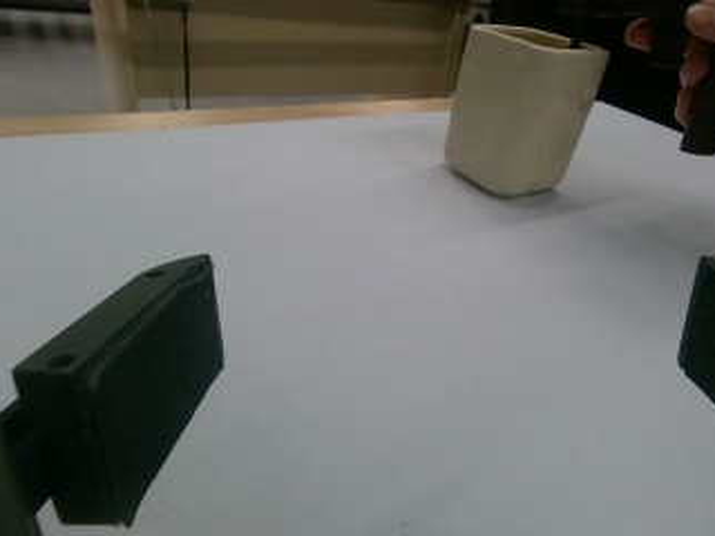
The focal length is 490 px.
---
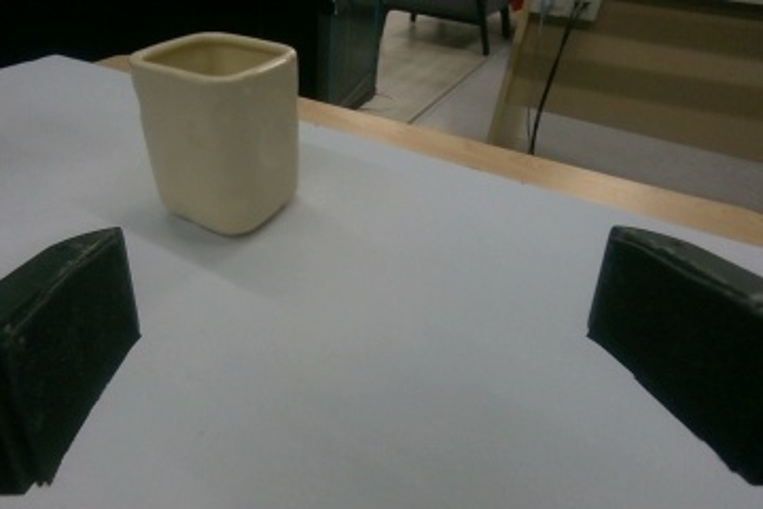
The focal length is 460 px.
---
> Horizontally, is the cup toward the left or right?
left
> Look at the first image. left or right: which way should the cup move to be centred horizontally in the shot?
left
